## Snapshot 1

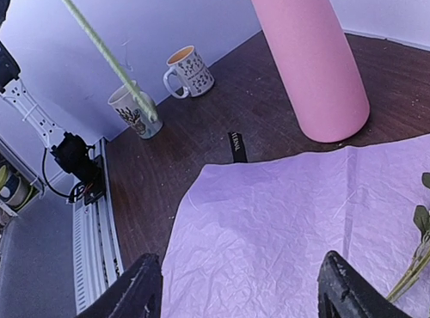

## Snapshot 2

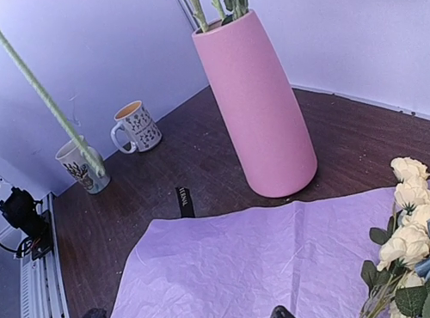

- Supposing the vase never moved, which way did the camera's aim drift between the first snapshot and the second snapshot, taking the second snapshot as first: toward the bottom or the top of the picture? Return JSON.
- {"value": "the bottom"}
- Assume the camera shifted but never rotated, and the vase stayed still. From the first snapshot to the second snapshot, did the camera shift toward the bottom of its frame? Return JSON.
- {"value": "no"}
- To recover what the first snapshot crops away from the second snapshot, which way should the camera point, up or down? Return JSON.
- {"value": "up"}
